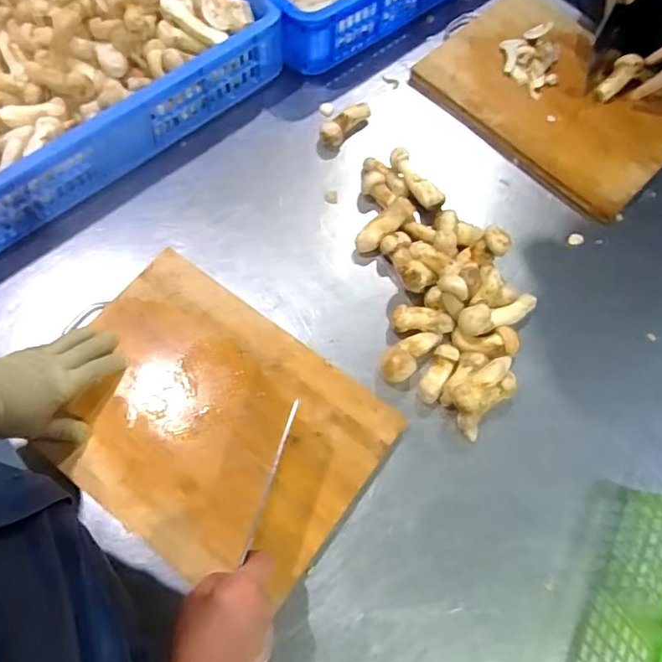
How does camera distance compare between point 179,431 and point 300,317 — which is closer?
point 179,431

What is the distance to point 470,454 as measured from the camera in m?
0.64

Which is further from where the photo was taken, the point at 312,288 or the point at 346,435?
the point at 312,288

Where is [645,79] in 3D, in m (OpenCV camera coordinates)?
(0.479, -0.382, 0.818)

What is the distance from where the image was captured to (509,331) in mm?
674

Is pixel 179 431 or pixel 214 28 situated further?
pixel 214 28

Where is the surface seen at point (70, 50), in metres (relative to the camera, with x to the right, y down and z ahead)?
(-0.353, -0.380, 0.742)

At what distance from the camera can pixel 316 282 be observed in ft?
2.37

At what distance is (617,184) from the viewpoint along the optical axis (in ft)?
2.53

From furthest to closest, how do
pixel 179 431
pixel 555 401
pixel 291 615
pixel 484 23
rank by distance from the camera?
1. pixel 484 23
2. pixel 555 401
3. pixel 179 431
4. pixel 291 615

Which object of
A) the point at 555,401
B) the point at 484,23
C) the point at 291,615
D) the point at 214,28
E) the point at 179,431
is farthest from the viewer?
the point at 484,23

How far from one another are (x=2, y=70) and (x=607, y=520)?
0.95 metres

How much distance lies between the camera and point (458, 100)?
2.707 feet

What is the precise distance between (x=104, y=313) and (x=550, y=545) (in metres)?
0.59

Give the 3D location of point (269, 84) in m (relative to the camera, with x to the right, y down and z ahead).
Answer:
(-0.096, -0.383, 0.845)

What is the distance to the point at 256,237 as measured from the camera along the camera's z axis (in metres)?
0.75

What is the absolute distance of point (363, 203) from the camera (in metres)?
0.76

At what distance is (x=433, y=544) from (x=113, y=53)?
0.75 m

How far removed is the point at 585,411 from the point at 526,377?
0.08 metres

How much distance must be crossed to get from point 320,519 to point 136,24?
0.67 meters

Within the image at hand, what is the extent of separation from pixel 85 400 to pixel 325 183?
1.411ft

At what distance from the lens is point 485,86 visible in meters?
0.83

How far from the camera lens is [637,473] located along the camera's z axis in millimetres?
637
